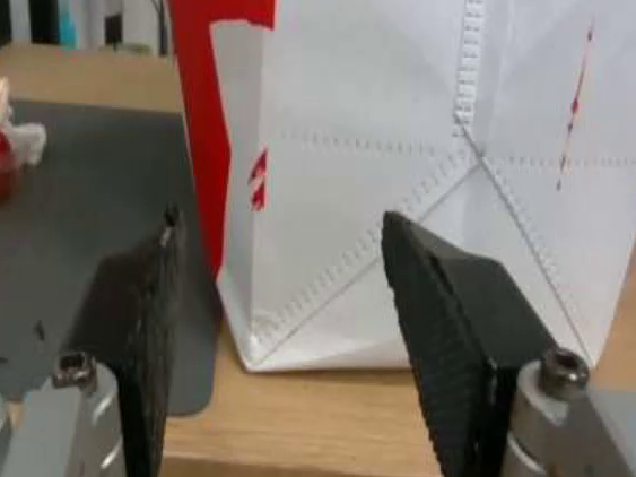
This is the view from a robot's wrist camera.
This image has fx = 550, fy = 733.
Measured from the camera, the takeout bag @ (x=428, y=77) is 0.266m away.
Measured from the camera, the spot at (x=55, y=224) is 0.380m away.
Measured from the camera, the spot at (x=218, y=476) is 0.249m away.
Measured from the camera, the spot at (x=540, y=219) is 0.293m away.
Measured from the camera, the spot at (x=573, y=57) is 0.272m away.
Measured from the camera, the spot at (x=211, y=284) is 0.350m away.
